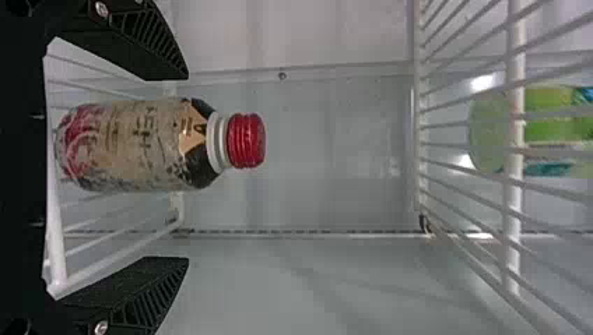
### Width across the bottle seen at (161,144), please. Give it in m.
around 0.058 m

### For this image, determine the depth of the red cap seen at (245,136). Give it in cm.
around 19.3 cm

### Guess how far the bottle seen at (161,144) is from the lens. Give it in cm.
around 18.4 cm

